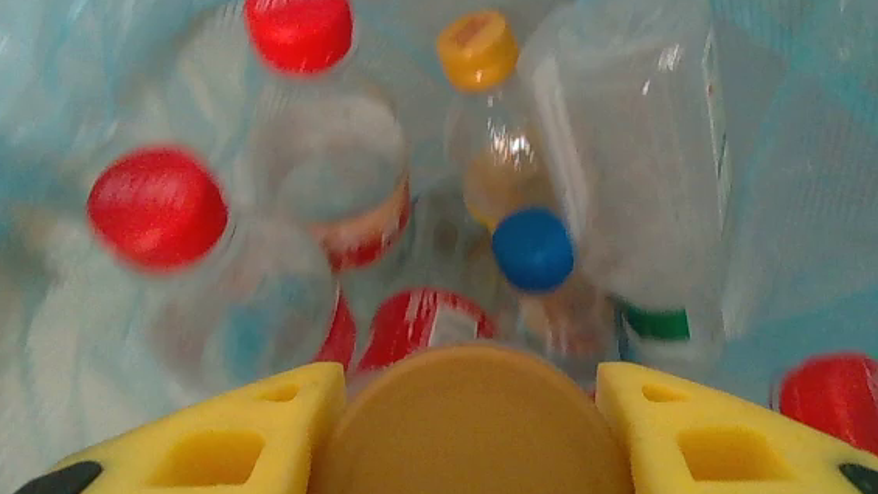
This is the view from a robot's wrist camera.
Quick one: is the orange cap at [480, 48] under 19mm wide?
no
Where along the depth axis is the blue cap at [532, 250], counting from the camera in mm? Roughly is fine. Reply in plain English.
The blue cap at [532, 250] sits about 226mm away.
The orange cap at [480, 48] — depth in mm? Roughly is fine. Reply in plain English.
I'd say 235mm.
